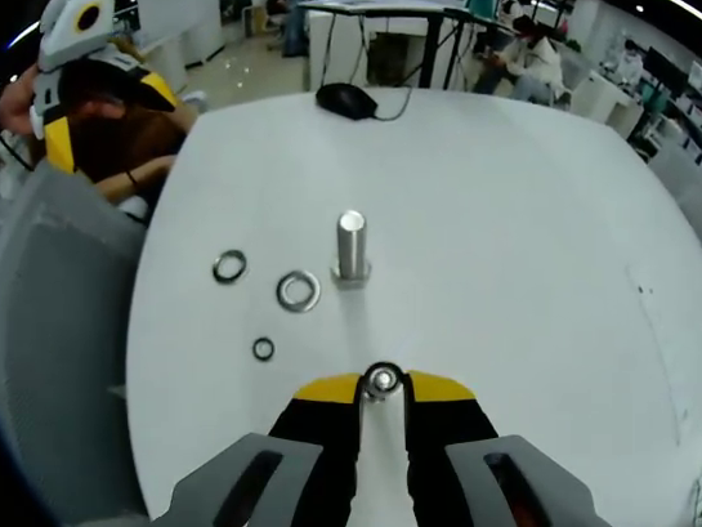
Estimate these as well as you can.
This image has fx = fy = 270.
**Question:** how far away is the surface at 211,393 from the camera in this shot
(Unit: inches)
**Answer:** 7 inches

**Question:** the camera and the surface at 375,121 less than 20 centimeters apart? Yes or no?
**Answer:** no

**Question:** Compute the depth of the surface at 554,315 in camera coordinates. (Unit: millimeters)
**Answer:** 202 millimeters

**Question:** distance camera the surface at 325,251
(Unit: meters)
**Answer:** 0.24 meters

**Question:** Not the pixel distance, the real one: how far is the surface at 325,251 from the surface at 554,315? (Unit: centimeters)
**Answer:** 22 centimeters

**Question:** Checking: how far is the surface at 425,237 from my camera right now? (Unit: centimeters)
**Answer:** 25 centimeters

